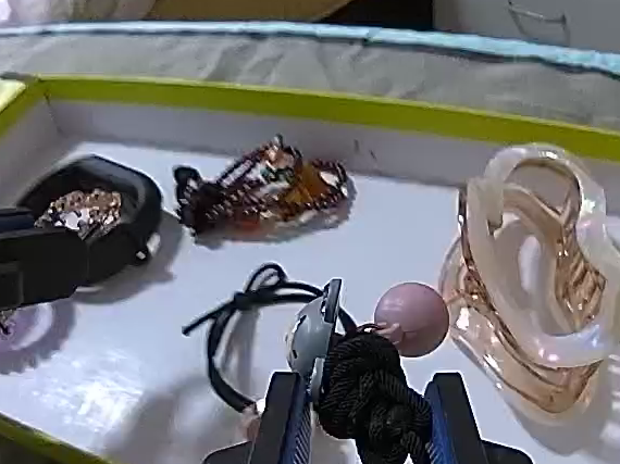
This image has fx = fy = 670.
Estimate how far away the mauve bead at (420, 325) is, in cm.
13.4
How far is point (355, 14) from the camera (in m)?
1.061
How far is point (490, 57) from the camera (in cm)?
31.2
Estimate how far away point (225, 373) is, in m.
0.197
